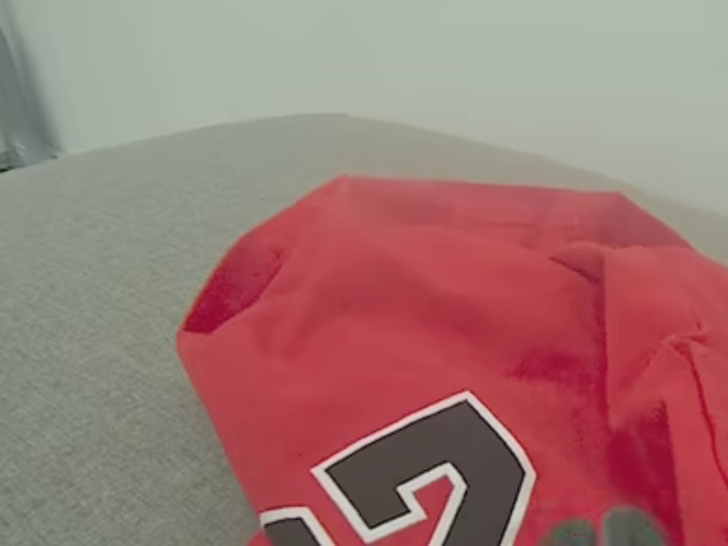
Q1. The spot at (455, 440) and the spot at (501, 174): which is further from the camera? Tell me briefly.
A1. Looks like the spot at (501, 174).

Q2. The spot at (120, 299) and the spot at (250, 485): which is further from the camera? Tell me briefly.
A2. Looks like the spot at (120, 299).

Q3. The spot at (92, 6) and the spot at (587, 258): which is further from the camera? Tell me briefly.
A3. Looks like the spot at (92, 6).

